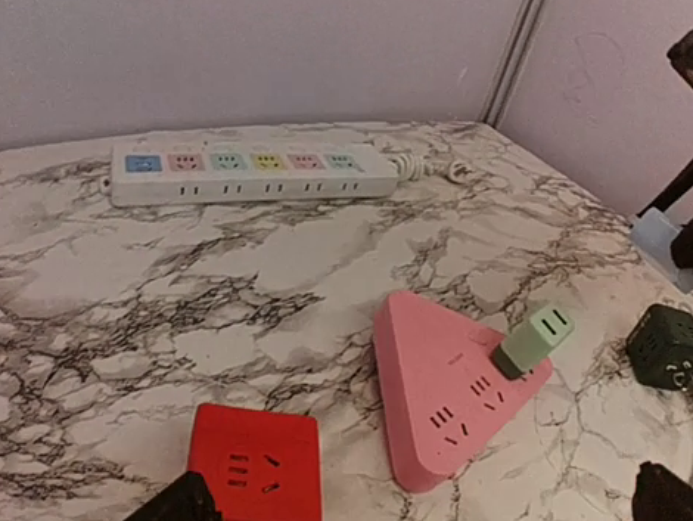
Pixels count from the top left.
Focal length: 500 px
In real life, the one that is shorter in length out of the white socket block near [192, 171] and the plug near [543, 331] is the plug.
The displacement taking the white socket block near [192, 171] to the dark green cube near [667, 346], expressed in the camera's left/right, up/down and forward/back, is 0.424 m right, 0.155 m down and 0.033 m back.
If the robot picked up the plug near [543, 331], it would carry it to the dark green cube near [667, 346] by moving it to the right in the frame.
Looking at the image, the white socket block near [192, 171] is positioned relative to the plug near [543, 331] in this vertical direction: up.
